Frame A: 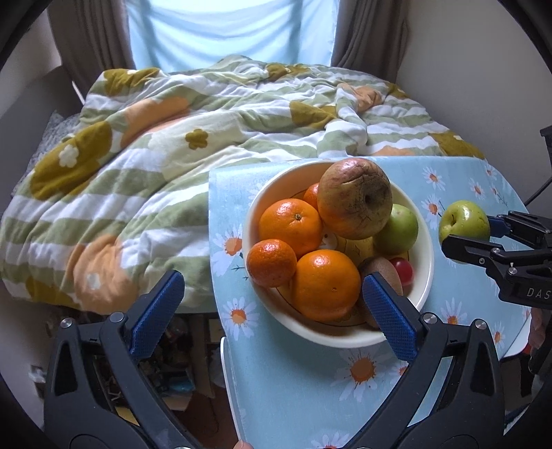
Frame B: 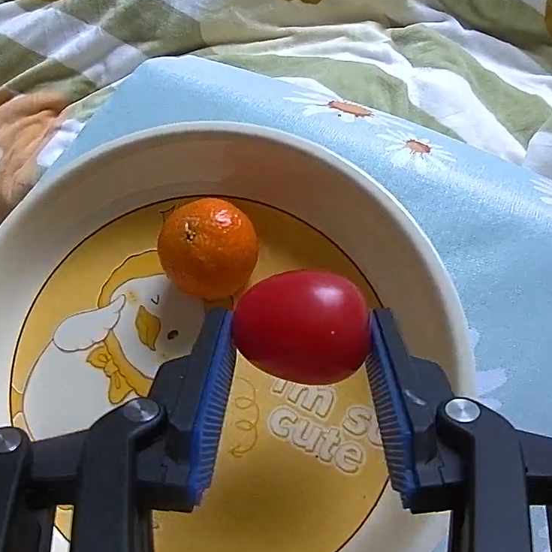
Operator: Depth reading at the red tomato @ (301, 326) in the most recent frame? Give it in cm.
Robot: Roughly 10.8 cm from the viewpoint.
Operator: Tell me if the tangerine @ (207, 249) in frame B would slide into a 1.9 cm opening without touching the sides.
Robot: No.
